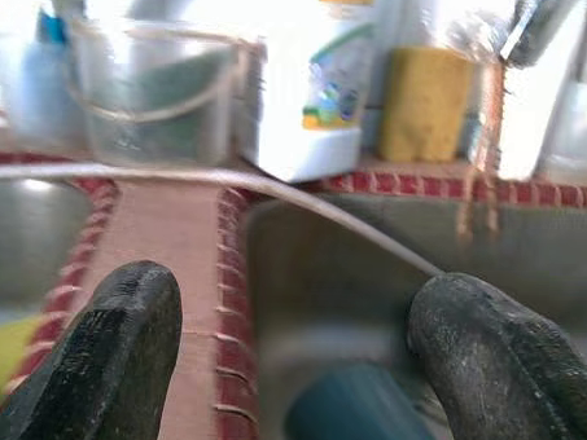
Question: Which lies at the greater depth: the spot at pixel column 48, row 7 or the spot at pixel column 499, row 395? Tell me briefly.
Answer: The farther one is the spot at pixel column 48, row 7.

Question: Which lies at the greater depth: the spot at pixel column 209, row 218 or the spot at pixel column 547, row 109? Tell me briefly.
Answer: The farther one is the spot at pixel column 547, row 109.

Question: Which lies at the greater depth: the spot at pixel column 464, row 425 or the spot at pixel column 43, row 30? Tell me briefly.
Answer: The farther one is the spot at pixel column 43, row 30.

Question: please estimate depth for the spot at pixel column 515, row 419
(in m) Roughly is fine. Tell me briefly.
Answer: The spot at pixel column 515, row 419 sits about 0.07 metres away.

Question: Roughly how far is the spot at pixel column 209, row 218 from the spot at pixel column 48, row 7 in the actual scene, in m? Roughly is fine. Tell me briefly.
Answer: Approximately 0.18 metres.

